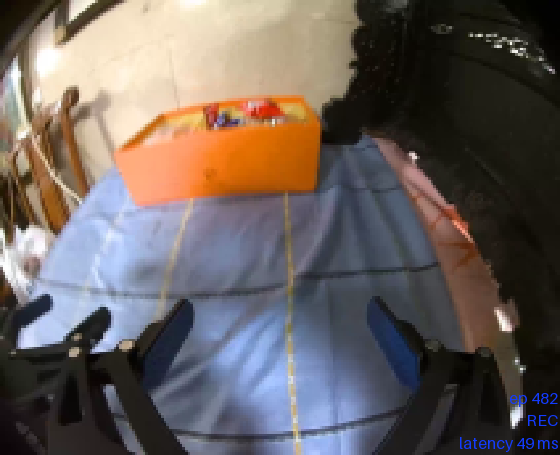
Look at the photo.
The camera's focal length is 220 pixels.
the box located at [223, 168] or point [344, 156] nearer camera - the box located at [223, 168]
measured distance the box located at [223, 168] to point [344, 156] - 10.6 in
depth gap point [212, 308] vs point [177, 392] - 2.5 in
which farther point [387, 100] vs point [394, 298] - point [387, 100]
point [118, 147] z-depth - 20.7 in
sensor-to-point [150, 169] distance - 11.4 in
